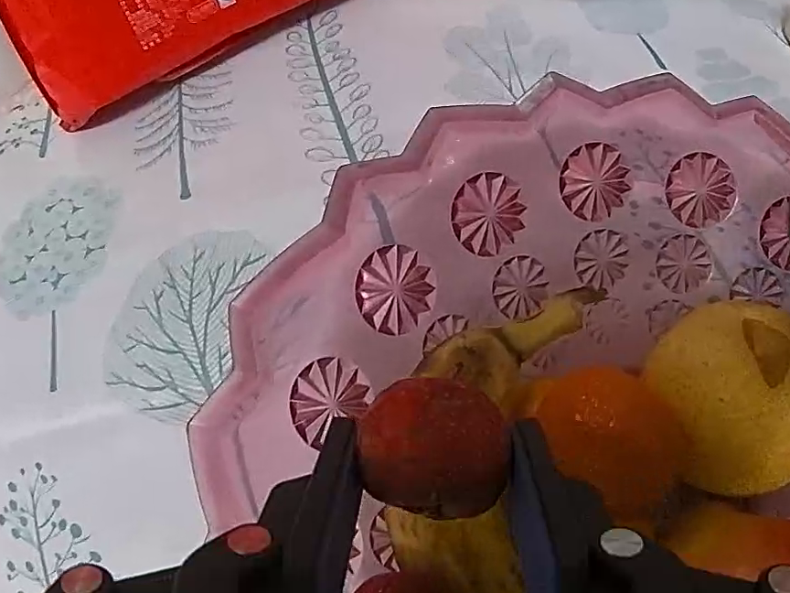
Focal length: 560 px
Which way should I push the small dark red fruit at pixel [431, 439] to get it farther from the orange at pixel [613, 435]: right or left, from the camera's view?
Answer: left
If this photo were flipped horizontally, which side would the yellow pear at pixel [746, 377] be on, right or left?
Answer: left
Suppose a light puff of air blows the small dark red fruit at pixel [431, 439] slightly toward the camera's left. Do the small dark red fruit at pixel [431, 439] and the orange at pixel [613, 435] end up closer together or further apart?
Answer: further apart
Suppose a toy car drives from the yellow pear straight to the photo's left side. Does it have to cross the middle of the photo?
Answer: yes
